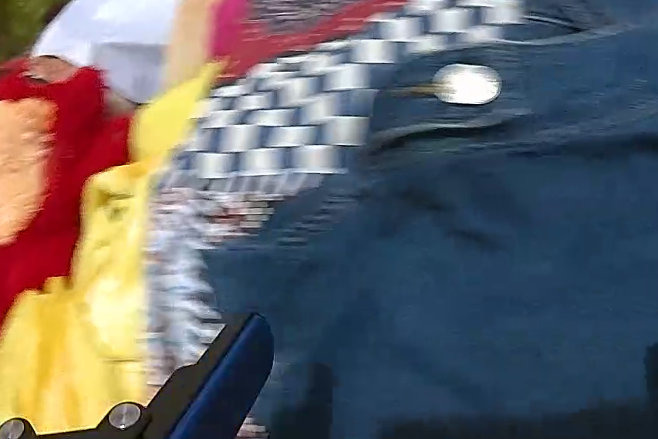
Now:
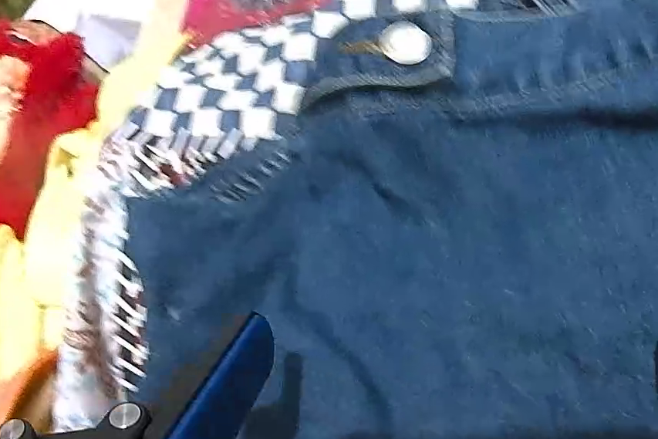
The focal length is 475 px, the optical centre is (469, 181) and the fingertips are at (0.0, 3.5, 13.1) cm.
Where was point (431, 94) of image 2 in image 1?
[495, 132]
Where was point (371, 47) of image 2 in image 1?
[430, 88]
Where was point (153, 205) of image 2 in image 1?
[226, 261]
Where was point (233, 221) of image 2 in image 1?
[308, 266]
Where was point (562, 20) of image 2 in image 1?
[610, 44]
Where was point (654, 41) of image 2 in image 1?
out of view
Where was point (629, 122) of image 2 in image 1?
out of view
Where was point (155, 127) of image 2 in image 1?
[206, 171]
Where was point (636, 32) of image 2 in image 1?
out of view
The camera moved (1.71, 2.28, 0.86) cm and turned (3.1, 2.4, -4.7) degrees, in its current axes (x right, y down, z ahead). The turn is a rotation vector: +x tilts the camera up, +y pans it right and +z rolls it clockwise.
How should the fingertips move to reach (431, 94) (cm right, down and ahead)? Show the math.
In image 1: (495, 132)
Lens distortion: small
Without the rotation = (495, 132) rotated by (-3.1, -2.4, 4.7) degrees = (478, 159)
Shift in y = 159 - 94 = 65 px
Pixels from centre = 159 - 181 = -22 px
Depth = (focal length · move down - pixels from centre · move ahead) / shift = (475 · 2.28 - (-22) · 0.86) / 65 = (1083 - (-18.92)) / 65 = 1101.92 / 65 = 17.0 cm
Right of the camera = (x - centre x) · depth / focal length = (431 - 469) · 17.0 / 475 = -1.4 cm
Down from the camera = (y - centre y) · depth / focal length = (94 - 181) · 17.0 / 475 = -3.1 cm
Offset = (right, down, depth) - fingertips = (-1.4, -3.1, 17.0) - (0.0, 3.5, 13.1) = (-1.4, -6.6, 3.9) cm
Would closing now pinch that exact spot? no
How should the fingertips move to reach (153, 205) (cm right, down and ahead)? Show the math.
In image 1: (226, 261)
Lens distortion: large, but it has little effect on this depth
Without the rotation = (226, 261) rotated by (-3.1, -2.4, 4.7) degrees = (191, 268)
Shift in y = 268 - 205 = 63 px
Pixels from centre = 268 - 181 = 87 px
Depth = (focal length · move down - pixels from centre · move ahead) / shift = (475 · 2.28 - 87 · 0.86) / 63 = (1083 - 74.82) / 63 = 1008.18 / 63 = 16.0 cm
Right of the camera ≈ -12.7 cm
Down from the camera ≈ 1.0 cm
Offset = (right, down, depth) - fingertips = (-12.7, 1.0, 16.0) - (0.0, 3.5, 13.1) = (-12.7, -2.5, 2.9) cm
Would closing now pinch that exact spot? no
